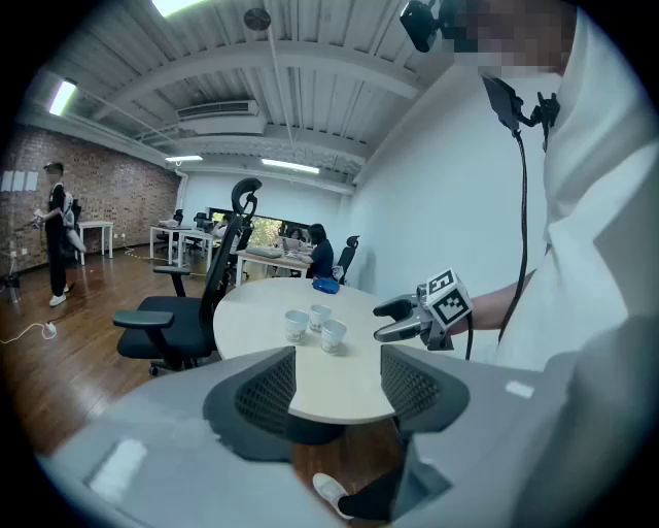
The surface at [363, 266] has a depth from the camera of 2.0 meters.
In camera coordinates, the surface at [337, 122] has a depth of 1.9 meters.
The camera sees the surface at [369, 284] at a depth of 1.8 meters.
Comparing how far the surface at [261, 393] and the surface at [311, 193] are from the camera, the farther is the surface at [311, 193].
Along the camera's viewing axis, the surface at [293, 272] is 2.3 meters out.
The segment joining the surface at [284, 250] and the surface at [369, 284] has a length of 1.2 meters.
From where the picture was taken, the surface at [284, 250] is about 2.0 meters away.
